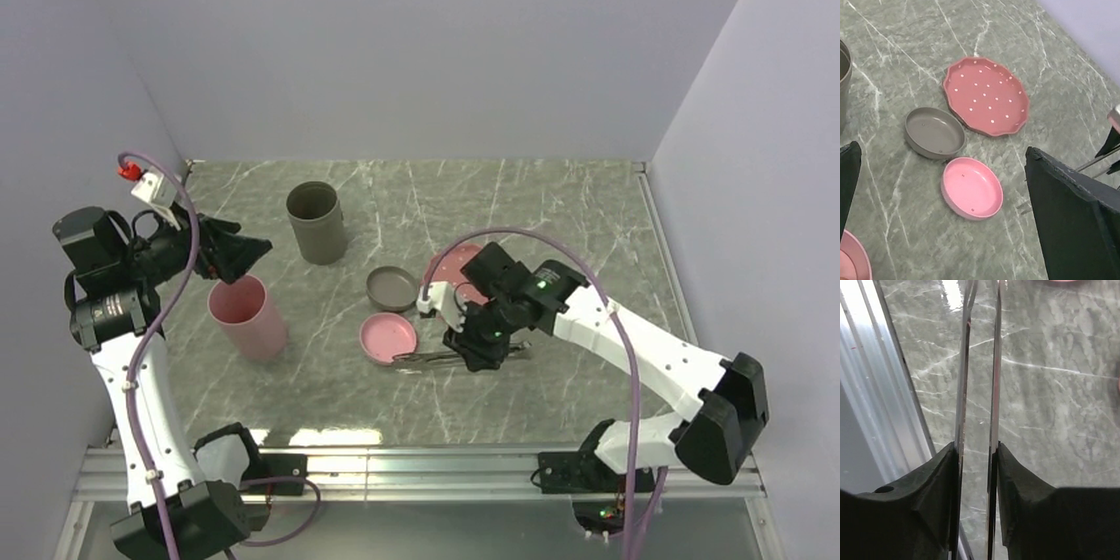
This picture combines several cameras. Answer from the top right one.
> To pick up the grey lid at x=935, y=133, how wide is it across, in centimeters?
11.6 centimeters.
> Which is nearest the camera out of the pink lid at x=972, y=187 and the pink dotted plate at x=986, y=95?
The pink lid.
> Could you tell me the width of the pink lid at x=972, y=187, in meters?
0.116 meters.
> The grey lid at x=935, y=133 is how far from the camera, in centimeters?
55.3 centimeters.
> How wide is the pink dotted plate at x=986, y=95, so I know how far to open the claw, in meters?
0.195 meters.
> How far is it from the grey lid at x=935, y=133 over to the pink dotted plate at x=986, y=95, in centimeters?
15.2 centimeters.
